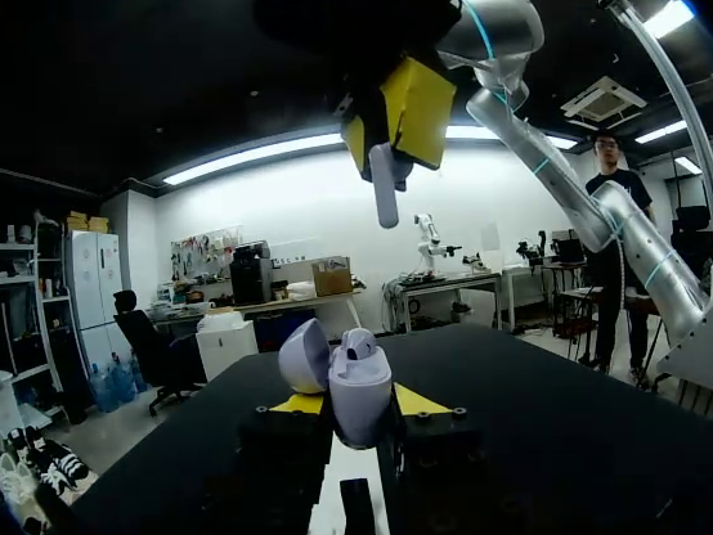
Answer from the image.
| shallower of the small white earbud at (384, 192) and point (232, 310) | the small white earbud at (384, 192) |
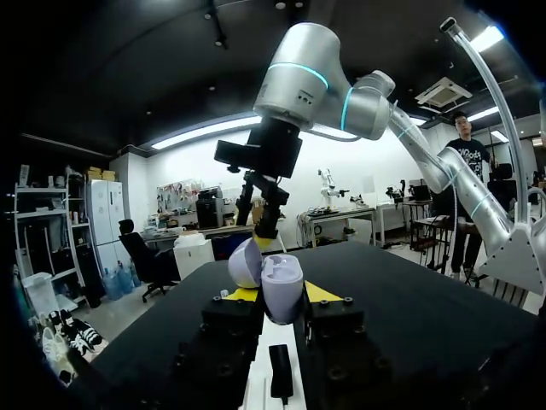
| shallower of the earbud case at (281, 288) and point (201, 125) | the earbud case at (281, 288) |
